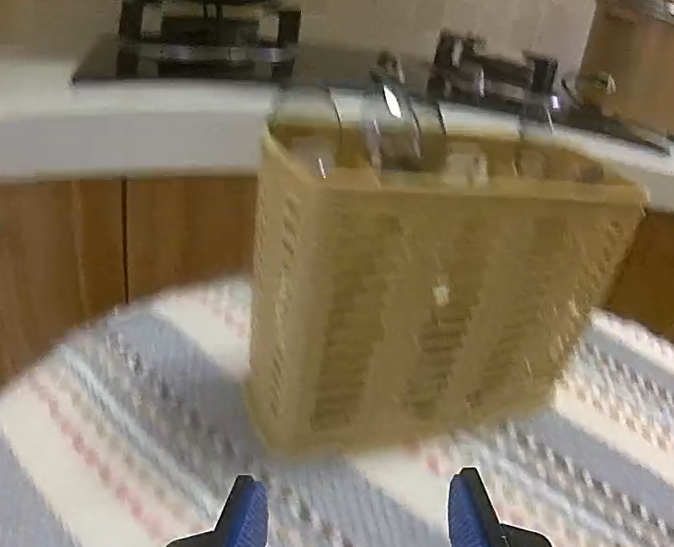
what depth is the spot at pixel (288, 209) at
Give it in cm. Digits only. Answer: 20.6
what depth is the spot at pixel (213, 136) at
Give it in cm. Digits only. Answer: 40.0
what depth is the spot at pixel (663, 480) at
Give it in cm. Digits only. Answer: 27.7
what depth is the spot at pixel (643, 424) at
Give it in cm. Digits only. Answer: 31.8
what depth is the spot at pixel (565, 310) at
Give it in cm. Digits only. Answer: 27.4
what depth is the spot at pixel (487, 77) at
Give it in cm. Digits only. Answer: 75.7
